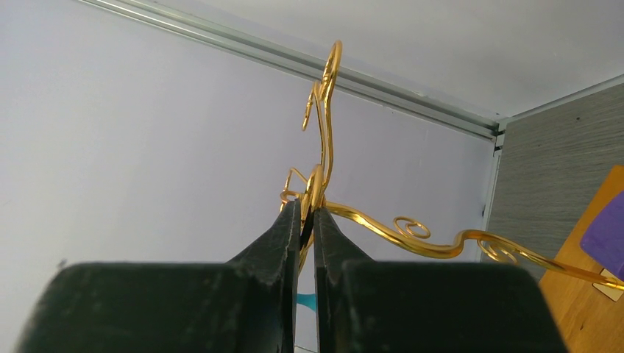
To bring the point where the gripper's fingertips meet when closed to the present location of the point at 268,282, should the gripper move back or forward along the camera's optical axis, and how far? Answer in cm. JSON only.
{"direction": "back", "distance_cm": 10.9}

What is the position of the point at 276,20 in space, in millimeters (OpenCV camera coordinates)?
(-55, -233, 468)

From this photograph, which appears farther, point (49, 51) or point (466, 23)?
point (49, 51)

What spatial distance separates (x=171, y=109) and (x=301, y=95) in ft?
0.711

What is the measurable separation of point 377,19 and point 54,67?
49.7 centimetres

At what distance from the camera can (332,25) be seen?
445 mm

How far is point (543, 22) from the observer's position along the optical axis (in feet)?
1.129

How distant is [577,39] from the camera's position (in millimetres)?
352

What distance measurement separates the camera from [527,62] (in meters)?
0.408

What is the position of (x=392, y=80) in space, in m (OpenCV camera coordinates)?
(0.135, -0.166, 0.543)

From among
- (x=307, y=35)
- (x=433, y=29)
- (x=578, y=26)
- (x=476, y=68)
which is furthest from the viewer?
(x=307, y=35)

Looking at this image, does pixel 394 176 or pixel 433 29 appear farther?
pixel 394 176

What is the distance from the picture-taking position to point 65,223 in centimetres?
47.4

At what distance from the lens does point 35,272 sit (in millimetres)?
461

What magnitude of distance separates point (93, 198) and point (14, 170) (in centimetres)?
11.6

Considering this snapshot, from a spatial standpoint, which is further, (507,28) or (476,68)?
(476,68)

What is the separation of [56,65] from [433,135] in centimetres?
64.6

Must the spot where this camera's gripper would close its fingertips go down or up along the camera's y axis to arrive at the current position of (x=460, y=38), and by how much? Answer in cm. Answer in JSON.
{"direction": "up", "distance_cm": 19.4}

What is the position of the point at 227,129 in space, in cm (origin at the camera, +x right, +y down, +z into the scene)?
(-14.5, -8.0, 53.1)

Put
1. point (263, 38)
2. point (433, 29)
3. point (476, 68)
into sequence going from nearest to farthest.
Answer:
point (433, 29) → point (476, 68) → point (263, 38)

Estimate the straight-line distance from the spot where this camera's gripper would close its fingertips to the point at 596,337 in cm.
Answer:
34.1

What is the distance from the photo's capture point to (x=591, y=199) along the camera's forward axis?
0.364 metres

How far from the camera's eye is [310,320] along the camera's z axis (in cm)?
52.1

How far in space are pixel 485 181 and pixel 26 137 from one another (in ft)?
2.550

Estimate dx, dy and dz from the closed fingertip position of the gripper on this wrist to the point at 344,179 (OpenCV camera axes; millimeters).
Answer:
(57, -13, 411)

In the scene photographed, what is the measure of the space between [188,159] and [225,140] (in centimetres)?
6.7

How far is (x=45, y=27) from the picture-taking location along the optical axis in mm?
495
